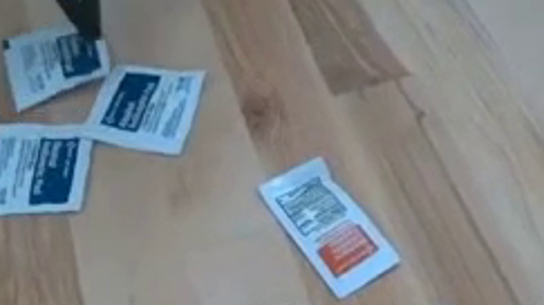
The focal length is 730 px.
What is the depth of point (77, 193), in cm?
32.3
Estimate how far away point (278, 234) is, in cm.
30.8
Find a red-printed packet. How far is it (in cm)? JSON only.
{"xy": [343, 245], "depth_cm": 30.2}
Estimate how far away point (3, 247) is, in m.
0.309
